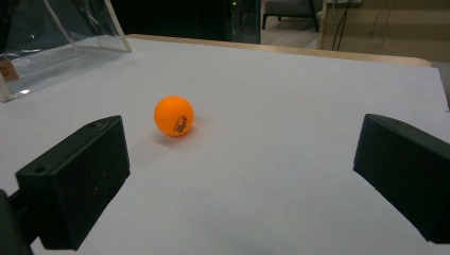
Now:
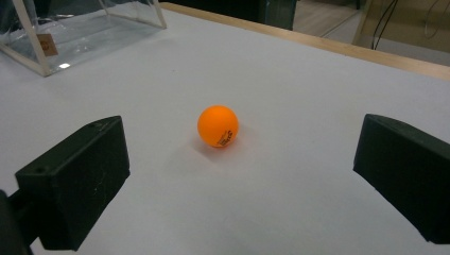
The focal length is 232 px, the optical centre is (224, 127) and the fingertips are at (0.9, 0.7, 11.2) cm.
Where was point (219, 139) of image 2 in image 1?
[175, 125]
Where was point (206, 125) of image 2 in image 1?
[161, 114]
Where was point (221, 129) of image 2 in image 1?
[175, 115]
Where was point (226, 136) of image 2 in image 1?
[181, 121]
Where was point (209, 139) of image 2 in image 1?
[165, 127]
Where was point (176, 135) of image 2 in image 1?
[136, 132]
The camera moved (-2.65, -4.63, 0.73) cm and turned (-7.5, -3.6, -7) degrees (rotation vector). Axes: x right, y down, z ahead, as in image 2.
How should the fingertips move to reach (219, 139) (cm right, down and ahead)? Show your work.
In image 1: (175, 125)
Lens distortion: small
Corrected for the turn = (175, 125) rotated by (7.5, 3.6, 7) degrees = (192, 90)
Disparity in y = 90 - 139 = -49 px
Pixels from centre = 90 - 127 = -37 px
Depth = (focal length * move down - pixels from centre * move ahead) / disparity = (232 * (-4.63) - (-37) * 0.73) / (-49) = (-1074.16 - (-27.01)) / (-49) = -1047.15 / (-49) = 21.4 cm
Right of the camera = (x - centre x) * depth / focal length = (219 - 224) * 21.4 / 232 = -0.5 cm
Down from the camera = (y - centre y) * depth / focal length = (139 - 127) * 21.4 / 232 = 1.1 cm
From the fingertips = (right, down, depth) - fingertips = (-0.5, 1.1, 21.4) - (0.9, 0.7, 11.2) = (-1.4, 0.4, 10.2) cm
Between the fingers? no
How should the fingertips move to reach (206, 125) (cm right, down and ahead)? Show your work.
In image 1: (161, 114)
Lens distortion: small
Corrected for the turn = (161, 114) rotated by (7.5, 3.6, 7) degrees = (179, 77)
Disparity in y = 77 - 125 = -48 px
Pixels from centre = 77 - 127 = -50 px
Depth = (focal length * move down - pixels from centre * move ahead) / disparity = (232 * (-4.63) - (-50) * 0.73) / (-48) = (-1074.16 - (-36.5)) / (-48) = -1037.66 / (-48) = 21.6 cm
Right of the camera = (x - centre x) * depth / focal length = (206 - 224) * 21.6 / 232 = -1.7 cm
Down from the camera = (y - centre y) * depth / focal length = (125 - 127) * 21.6 / 232 = -0.2 cm
From the fingertips = (right, down, depth) - fingertips = (-1.7, -0.2, 21.6) - (0.9, 0.7, 11.2) = (-2.6, -0.9, 10.4) cm
Between the fingers? no
